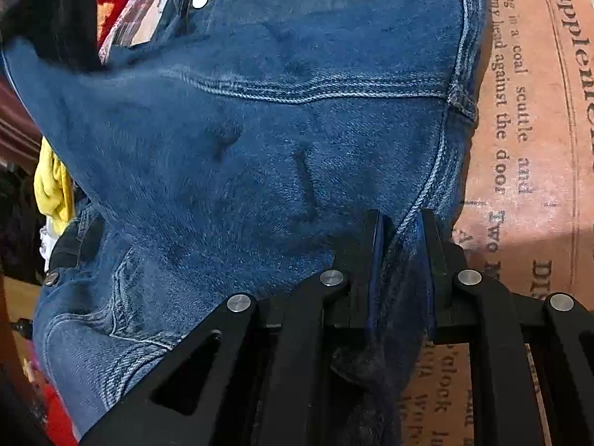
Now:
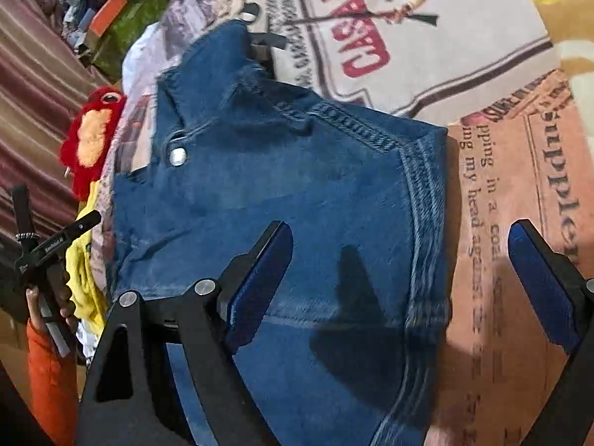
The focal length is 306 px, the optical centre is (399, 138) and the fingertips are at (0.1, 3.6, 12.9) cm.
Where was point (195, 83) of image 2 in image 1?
out of view
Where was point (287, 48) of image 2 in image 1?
out of view
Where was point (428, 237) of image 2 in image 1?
[474, 26]
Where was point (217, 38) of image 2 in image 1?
out of view
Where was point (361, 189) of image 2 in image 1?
out of view
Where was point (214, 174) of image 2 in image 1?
[238, 10]
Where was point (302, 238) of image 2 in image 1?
[343, 36]
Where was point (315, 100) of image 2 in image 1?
out of view
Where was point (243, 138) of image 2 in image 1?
out of view
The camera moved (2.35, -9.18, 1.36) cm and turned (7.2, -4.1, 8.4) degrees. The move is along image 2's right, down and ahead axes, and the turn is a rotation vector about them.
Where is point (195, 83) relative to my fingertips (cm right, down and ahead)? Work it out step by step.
In image 1: out of view, so can't triangulate
Depth by eye ≈ 22.6 cm
Right of the camera ≈ -18.3 cm
Down from the camera ≈ -4.9 cm
Offset = (right, down, depth) - fingertips = (-18.3, -4.9, 22.6) - (0.1, 3.6, 12.9) = (-18.4, -8.5, 9.7) cm
Is that point where the fingertips would close? no
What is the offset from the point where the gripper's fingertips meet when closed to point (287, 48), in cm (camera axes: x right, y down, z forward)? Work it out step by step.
In image 1: out of view, so can't triangulate
Depth by eye ≈ 25.8 cm
Right of the camera ≈ -10.3 cm
Down from the camera ≈ -8.2 cm
Offset = (right, down, depth) - fingertips = (-10.3, -8.2, 25.8) - (0.1, 3.6, 12.9) = (-10.4, -11.8, 12.9) cm
Is that point where the fingertips would close? no
